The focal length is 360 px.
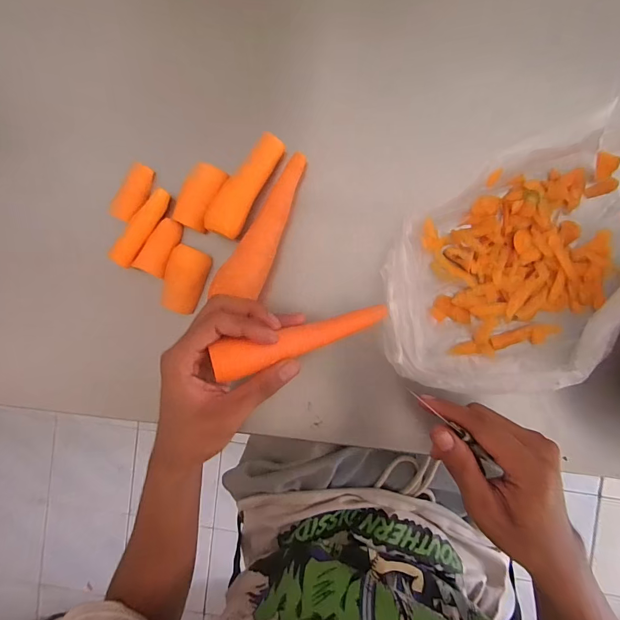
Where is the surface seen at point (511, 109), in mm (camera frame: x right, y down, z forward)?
(406, -402, 734)

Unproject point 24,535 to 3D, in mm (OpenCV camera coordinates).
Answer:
(-948, 752, 1212)

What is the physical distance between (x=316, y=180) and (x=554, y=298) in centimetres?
79.0

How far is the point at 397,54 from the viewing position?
2.763ft

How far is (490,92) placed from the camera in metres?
0.758

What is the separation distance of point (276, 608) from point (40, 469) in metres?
1.249

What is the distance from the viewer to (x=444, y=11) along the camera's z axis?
762 mm

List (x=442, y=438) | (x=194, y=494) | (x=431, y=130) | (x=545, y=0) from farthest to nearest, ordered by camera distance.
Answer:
1. (x=431, y=130)
2. (x=545, y=0)
3. (x=194, y=494)
4. (x=442, y=438)

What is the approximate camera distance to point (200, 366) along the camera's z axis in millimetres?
272

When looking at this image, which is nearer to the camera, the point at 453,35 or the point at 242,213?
the point at 242,213

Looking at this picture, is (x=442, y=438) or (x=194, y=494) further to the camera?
(x=194, y=494)

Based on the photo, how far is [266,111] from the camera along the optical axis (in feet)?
3.159

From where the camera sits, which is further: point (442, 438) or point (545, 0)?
point (545, 0)

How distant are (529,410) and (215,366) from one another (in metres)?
0.306

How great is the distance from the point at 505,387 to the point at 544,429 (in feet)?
0.338

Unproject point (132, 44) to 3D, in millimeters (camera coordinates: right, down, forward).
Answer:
(-369, -551, 779)

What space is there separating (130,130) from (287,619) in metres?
0.964

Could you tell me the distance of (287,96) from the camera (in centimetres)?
95.0

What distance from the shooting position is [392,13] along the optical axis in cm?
80.9

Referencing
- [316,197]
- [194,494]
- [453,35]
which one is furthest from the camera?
[316,197]

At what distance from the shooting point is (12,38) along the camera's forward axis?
143.4 centimetres

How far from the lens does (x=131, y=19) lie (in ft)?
2.475

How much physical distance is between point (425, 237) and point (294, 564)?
14.12 inches
